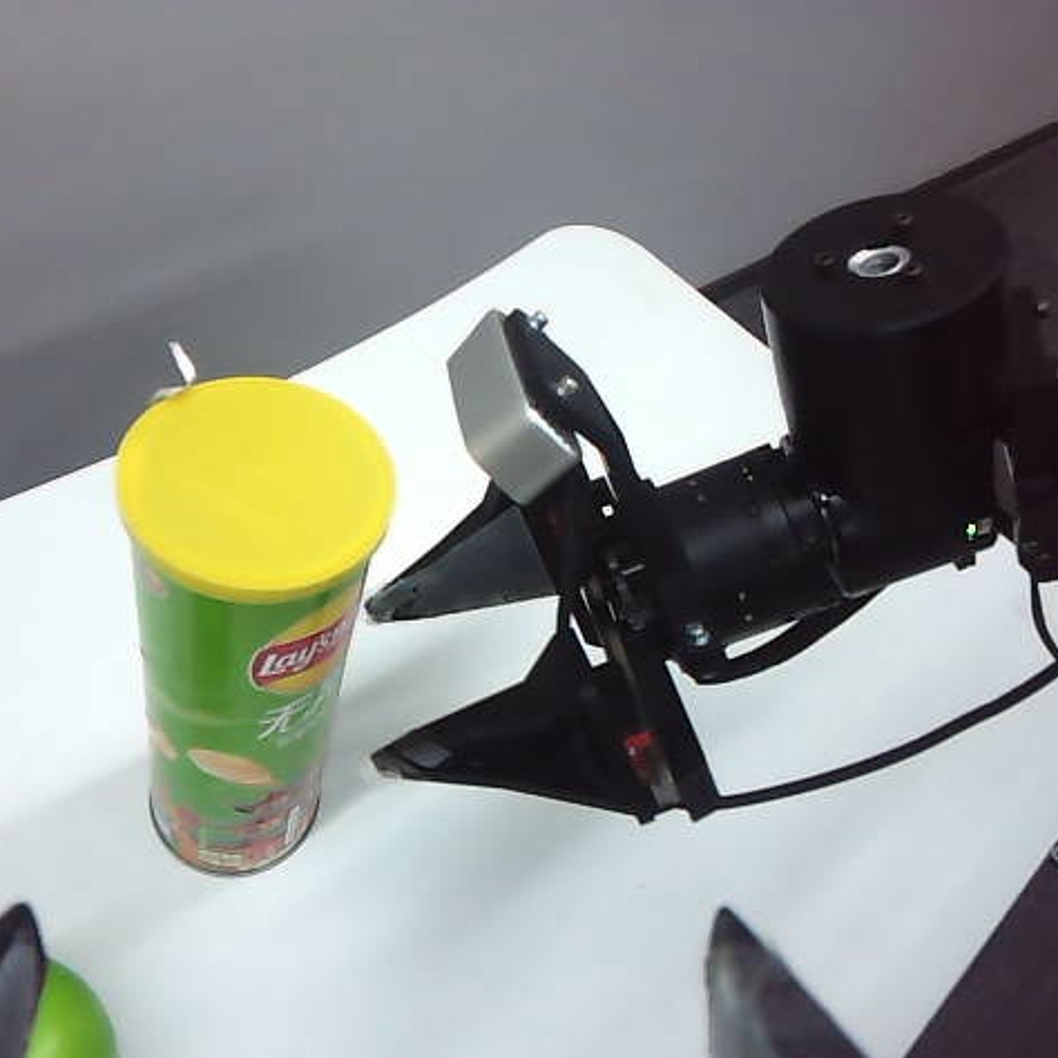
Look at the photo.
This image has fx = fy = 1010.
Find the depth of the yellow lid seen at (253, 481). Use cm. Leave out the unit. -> 25.5
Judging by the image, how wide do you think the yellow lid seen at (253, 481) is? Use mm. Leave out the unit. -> 67
